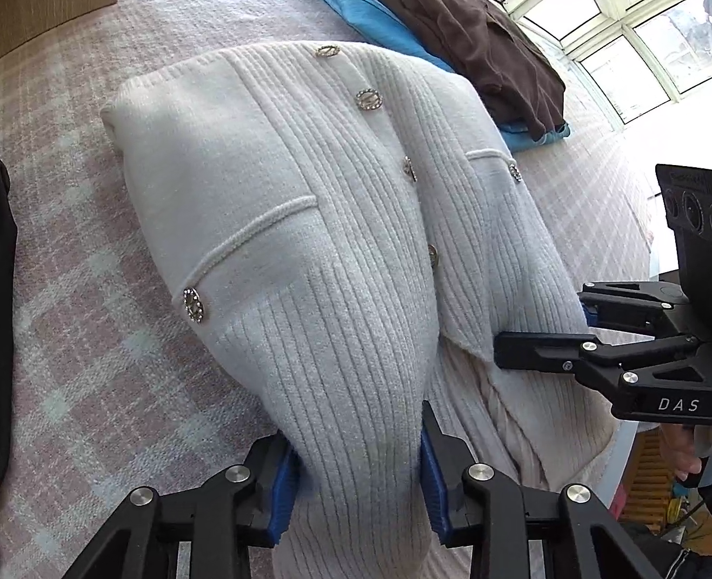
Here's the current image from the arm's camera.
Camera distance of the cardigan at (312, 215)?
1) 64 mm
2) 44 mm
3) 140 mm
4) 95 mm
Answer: 4)
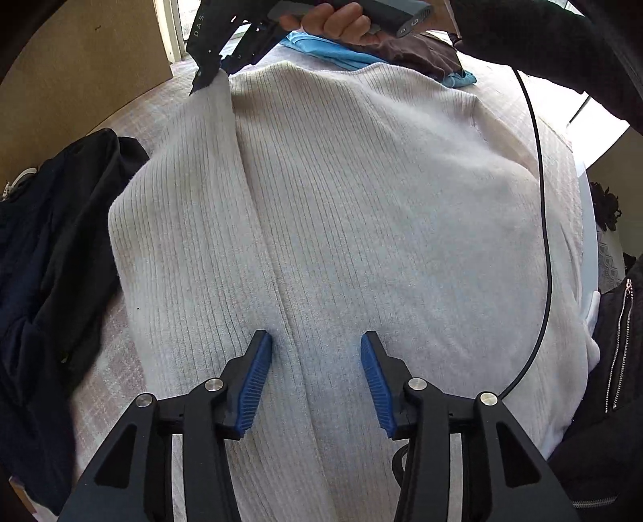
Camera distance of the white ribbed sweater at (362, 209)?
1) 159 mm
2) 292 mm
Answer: 1)
